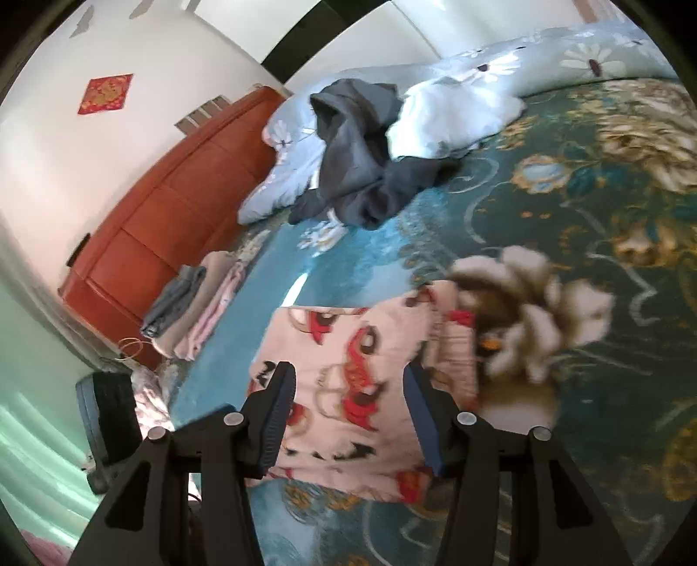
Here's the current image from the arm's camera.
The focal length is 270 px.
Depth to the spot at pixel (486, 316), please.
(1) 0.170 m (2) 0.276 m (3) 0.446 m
1
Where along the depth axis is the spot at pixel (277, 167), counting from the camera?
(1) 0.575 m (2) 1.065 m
2
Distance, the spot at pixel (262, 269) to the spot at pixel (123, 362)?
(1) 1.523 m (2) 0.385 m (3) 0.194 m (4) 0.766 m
4
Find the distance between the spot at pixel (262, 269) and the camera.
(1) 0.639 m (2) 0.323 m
1
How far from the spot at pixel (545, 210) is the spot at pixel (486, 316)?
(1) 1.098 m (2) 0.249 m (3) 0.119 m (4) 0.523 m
3
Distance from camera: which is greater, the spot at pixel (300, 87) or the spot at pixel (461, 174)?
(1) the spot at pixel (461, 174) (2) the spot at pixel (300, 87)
2
